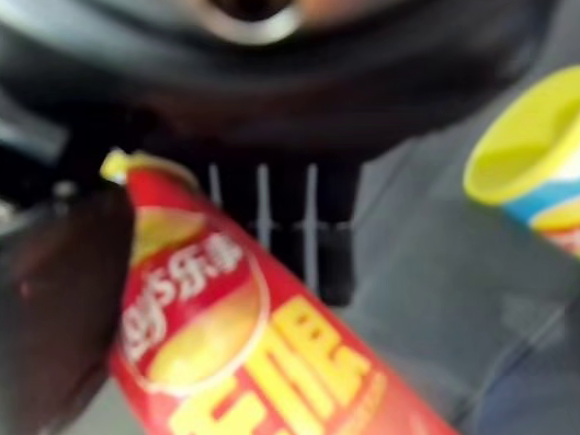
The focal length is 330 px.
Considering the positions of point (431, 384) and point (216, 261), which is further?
point (431, 384)

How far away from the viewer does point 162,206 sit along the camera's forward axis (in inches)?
3.42

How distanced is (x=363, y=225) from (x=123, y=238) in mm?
268

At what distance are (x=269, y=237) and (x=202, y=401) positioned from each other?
0.202 feet

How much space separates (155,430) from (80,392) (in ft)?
0.066

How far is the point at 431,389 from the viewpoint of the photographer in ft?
1.133

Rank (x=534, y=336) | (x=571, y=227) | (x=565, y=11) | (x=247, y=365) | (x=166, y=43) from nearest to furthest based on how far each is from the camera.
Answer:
(x=166, y=43), (x=247, y=365), (x=571, y=227), (x=565, y=11), (x=534, y=336)

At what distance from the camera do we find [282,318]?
0.077 m

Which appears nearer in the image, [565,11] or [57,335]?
[57,335]

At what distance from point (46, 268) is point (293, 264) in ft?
0.252

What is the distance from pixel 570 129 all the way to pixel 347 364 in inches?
5.85

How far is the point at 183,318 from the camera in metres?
0.076

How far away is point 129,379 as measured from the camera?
74mm

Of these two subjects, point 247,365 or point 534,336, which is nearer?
point 247,365

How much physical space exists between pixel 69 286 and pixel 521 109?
20.4cm

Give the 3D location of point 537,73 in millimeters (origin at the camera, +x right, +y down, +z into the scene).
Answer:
(195, -113, 269)

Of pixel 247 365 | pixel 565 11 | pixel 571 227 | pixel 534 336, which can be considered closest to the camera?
pixel 247 365

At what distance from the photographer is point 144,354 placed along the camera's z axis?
7.4 cm

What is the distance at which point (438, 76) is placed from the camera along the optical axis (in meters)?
0.056

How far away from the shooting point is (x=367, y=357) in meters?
0.080

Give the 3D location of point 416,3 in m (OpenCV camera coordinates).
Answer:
(0.017, -0.028, 0.046)

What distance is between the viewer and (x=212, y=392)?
0.069 metres

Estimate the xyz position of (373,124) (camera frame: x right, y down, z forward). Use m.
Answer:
(0.017, -0.019, 0.067)
